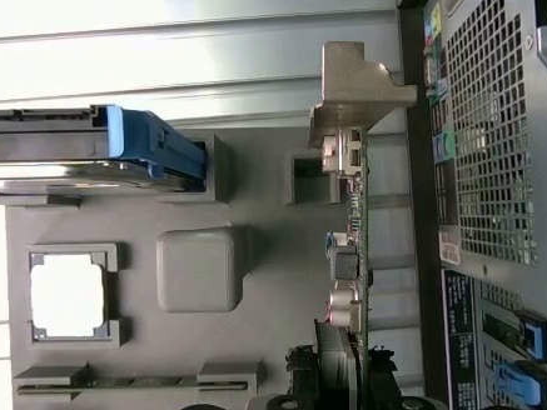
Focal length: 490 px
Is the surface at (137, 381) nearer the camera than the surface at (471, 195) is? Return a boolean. false
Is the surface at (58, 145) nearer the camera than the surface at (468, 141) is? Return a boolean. true
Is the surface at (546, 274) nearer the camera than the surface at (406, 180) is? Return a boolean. true
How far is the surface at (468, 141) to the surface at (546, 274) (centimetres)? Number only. 9
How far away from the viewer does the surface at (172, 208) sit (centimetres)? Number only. 32
